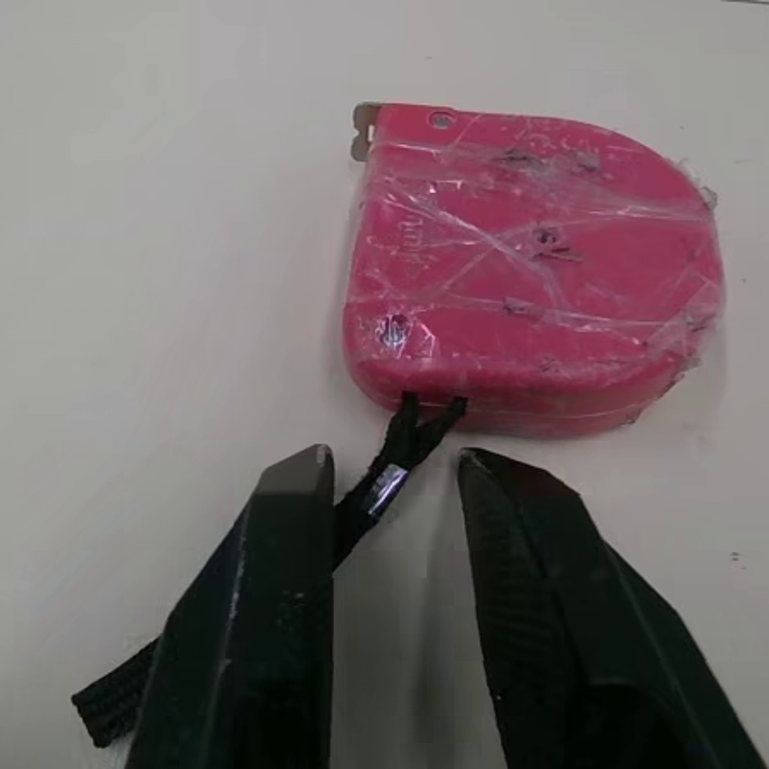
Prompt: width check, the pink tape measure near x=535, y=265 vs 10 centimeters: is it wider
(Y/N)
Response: N.

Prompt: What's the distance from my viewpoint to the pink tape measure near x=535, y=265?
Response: Approximately 10.2 centimeters.

